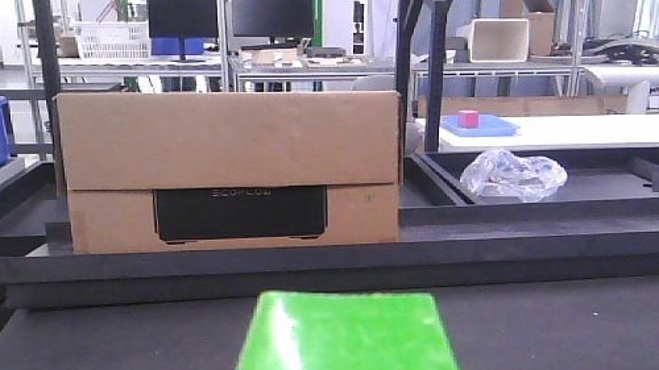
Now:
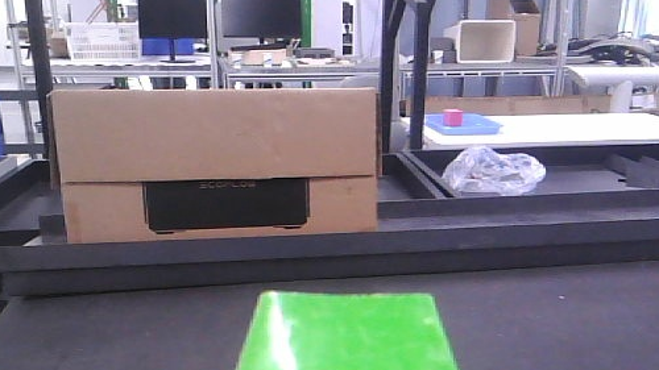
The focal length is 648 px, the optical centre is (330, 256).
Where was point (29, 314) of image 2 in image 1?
[34, 327]
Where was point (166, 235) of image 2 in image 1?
[177, 245]
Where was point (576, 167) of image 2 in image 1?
[597, 171]
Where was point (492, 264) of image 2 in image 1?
[518, 275]
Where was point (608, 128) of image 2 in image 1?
[628, 130]
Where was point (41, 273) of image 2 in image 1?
[46, 284]
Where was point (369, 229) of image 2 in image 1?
[390, 240]
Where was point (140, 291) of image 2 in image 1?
[149, 303]
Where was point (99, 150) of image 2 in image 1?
[107, 156]
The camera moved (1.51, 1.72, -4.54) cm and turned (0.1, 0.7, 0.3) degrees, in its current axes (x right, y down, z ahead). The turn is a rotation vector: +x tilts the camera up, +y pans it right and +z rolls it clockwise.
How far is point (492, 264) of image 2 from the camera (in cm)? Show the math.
In image 1: (518, 275)
Lens distortion: small
Without the rotation = (518, 275) rotated by (-0.1, -0.7, -0.3) degrees = (510, 275)
Disparity in x = 510 - 492 = 18 px
Pixels from centre = 510 - 330 = 180 px
Depth = (focal length * move right - pixels from centre * move ahead) / disparity = (648 * 1.51 - 180 * (-4.54)) / 18 = (978.48 - (-817.2)) / 18 = 1795.68 / 18 = 99.8 cm
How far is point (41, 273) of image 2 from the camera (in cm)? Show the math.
In image 1: (46, 284)
Lens distortion: small
Without the rotation = (46, 284) rotated by (-0.1, -0.7, -0.3) degrees = (37, 287)
Disparity in y = 287 - 273 = 14 px
Pixels from centre = 287 - 256 = 31 px
Depth = (focal length * move down - pixels from centre * move ahead) / disparity = (648 * 1.72 - 31 * (-4.54)) / 14 = (1114.56 - (-140.74)) / 14 = 1255.3 / 14 = 89.7 cm
